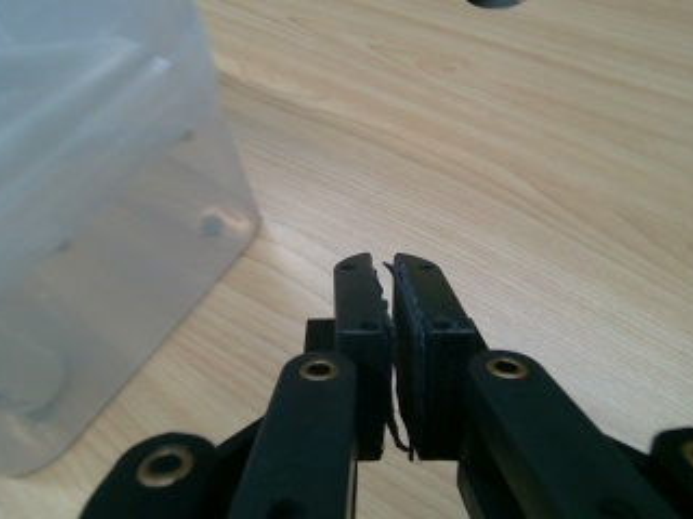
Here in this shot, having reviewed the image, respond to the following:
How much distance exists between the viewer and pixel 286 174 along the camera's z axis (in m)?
0.276

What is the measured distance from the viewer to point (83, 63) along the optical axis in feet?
0.476

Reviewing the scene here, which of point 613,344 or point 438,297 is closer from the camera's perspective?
point 438,297

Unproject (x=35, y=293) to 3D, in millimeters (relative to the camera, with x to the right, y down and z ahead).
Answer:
(-104, 11, 156)

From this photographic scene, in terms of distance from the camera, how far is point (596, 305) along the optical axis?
0.710 ft

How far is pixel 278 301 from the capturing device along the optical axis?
0.232m

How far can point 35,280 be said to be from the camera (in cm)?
15.4

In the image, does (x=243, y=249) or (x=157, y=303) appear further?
(x=243, y=249)

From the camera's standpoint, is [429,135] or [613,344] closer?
[613,344]

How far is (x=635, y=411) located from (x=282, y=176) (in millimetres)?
208

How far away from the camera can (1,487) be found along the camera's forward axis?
199 mm

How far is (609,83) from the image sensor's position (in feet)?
0.954

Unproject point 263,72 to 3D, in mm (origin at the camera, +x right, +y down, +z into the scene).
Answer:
(-58, -131, 328)

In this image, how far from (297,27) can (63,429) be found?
30.4cm

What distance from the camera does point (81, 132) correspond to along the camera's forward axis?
146 millimetres

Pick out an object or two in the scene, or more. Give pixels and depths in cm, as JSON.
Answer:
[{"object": "box", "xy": [24, 217], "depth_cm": 14.1}]

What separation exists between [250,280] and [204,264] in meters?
0.025

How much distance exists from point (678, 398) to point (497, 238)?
10.2cm
